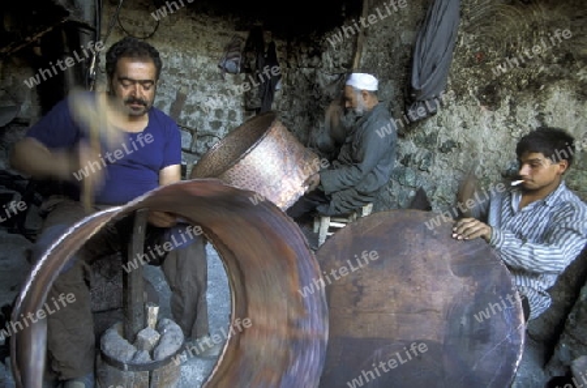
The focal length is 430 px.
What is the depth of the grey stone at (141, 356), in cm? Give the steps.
Edges: (131, 360), (152, 360)
Physical size ≈ 9.3 cm
Apparent size = 152 − 131 = 21 px
Distance = focal length × physical size ÷ apparent size = 430 × 9.3 ÷ 21 = 190.4 cm
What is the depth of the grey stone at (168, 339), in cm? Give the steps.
Edges: (168, 318), (159, 360)
Physical size ≈ 20.3 cm
Apparent size = √((168 − 159)² + (360 − 318)²) = 43 px
Distance = focal length × physical size ÷ apparent size = 430 × 20.3 ÷ 43 = 203.0 cm
